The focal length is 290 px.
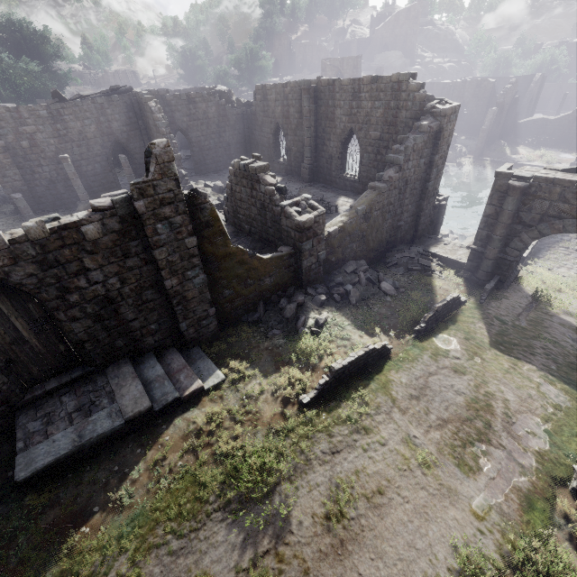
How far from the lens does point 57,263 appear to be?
24.1 feet

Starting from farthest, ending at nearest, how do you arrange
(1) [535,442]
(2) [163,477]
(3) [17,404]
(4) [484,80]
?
(4) [484,80], (3) [17,404], (1) [535,442], (2) [163,477]

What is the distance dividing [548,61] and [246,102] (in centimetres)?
7322

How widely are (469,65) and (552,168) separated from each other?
288 ft

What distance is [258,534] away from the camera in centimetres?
616

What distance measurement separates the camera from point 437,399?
8836 millimetres

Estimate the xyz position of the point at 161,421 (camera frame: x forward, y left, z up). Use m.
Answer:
(8.60, 3.78, -3.96)

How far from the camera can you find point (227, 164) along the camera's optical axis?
29.3 m

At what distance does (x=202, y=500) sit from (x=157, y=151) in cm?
855

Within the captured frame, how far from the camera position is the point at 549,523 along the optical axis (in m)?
6.39

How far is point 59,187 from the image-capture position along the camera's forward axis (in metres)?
21.9

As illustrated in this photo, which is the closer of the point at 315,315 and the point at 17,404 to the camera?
the point at 17,404

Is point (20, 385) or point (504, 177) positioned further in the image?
point (504, 177)

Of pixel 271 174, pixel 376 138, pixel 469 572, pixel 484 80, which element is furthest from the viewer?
pixel 484 80

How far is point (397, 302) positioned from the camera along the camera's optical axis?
13.6 metres

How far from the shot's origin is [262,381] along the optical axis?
379 inches

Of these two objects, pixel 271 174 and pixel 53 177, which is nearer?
pixel 271 174

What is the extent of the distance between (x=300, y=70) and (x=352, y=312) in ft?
295

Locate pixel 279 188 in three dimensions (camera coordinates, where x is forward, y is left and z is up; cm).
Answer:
(1302, 39, 449)

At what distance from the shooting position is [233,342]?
1117 cm

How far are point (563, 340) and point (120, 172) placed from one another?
37.2 metres

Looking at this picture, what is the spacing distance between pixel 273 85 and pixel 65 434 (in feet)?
85.5

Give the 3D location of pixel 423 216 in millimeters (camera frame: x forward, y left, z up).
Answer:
(17891, -8358, 4445)
